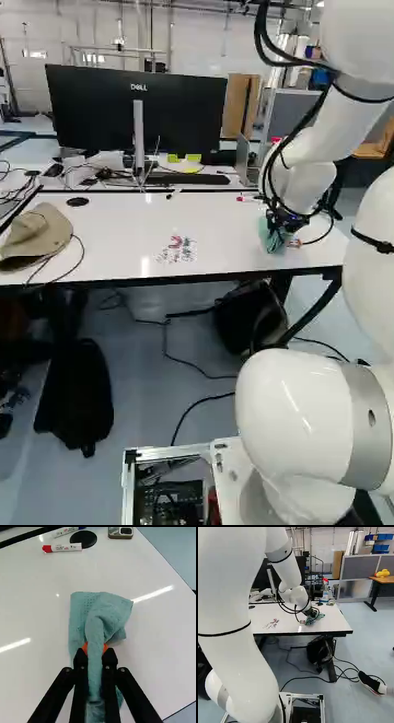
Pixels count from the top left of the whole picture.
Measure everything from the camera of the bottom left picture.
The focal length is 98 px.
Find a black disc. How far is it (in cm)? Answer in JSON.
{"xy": [86, 538], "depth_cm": 31.1}
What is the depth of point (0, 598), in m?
0.255
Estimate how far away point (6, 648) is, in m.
0.215
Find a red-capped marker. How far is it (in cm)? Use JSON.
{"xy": [62, 548], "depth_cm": 29.2}
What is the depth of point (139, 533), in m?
0.317
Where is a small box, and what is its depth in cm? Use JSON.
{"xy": [120, 531], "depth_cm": 30.5}
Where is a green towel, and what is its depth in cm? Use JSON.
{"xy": [105, 610], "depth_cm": 14.9}
